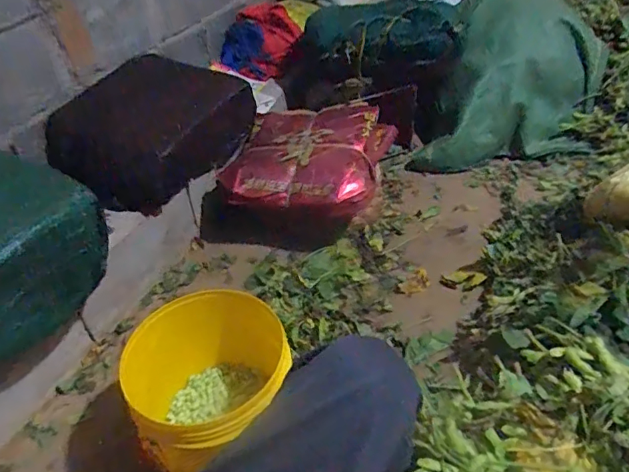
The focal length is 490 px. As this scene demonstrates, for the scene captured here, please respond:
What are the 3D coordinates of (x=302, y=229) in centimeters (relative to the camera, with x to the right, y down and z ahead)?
(-3.0, -1.8, 124.6)

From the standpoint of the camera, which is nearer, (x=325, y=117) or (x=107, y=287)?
(x=107, y=287)

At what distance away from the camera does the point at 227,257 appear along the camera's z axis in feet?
4.25

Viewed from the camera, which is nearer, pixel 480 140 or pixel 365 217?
pixel 365 217

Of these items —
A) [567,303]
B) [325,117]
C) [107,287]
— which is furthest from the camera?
[325,117]

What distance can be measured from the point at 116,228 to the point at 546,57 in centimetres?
131.8

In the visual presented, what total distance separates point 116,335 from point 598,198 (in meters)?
1.09

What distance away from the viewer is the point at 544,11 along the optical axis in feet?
4.65

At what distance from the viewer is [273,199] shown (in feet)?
3.95

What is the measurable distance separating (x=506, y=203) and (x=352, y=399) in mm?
1127

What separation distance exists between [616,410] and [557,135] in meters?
1.24

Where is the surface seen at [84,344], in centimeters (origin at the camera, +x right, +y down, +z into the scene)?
(-51.8, 24.4, 109.7)

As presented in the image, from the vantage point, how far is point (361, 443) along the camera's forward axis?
0.44 metres

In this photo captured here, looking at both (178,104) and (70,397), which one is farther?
(178,104)

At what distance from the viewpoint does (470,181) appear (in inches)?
57.02

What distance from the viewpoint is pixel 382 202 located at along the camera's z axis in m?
1.38

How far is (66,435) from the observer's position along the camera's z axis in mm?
979

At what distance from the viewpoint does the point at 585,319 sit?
0.81 m

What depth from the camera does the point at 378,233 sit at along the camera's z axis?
4.284 feet

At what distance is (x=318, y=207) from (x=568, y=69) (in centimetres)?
94.6

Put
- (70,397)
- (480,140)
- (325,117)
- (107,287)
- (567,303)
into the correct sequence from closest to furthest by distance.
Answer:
(567,303), (70,397), (107,287), (325,117), (480,140)

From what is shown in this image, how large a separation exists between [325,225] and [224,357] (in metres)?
0.44

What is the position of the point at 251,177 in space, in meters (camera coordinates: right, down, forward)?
(-0.158, -0.148, 1.222)
